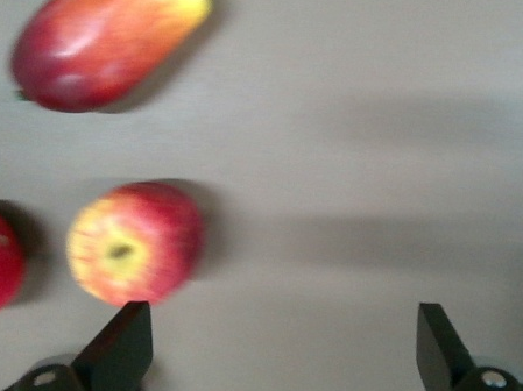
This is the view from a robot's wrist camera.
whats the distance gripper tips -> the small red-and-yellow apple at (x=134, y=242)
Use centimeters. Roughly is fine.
The gap from the gripper tips to the small red-and-yellow apple at (x=134, y=242) is around 12 centimeters.
